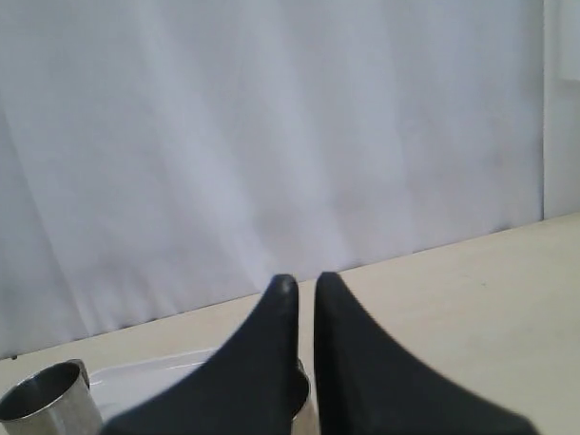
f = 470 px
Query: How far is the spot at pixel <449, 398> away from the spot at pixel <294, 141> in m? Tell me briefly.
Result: Somewhere around 0.619 m.
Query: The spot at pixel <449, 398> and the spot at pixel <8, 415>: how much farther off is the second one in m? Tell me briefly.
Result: It's 0.414 m farther away.
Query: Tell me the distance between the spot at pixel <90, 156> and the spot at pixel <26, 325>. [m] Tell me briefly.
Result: Looks like 0.313 m.
